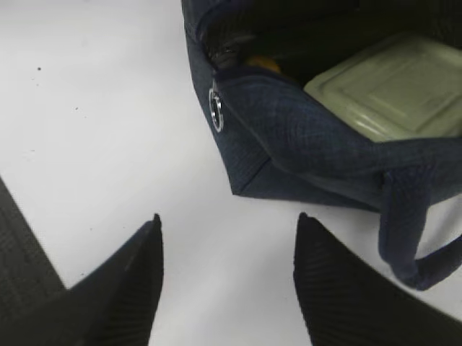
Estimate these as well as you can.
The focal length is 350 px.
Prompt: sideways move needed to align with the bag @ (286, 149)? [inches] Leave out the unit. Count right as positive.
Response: 0.9

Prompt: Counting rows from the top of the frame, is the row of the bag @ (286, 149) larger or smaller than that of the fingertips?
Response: smaller

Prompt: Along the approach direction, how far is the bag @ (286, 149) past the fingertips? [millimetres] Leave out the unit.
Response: 33

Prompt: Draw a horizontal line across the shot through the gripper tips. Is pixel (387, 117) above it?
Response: yes

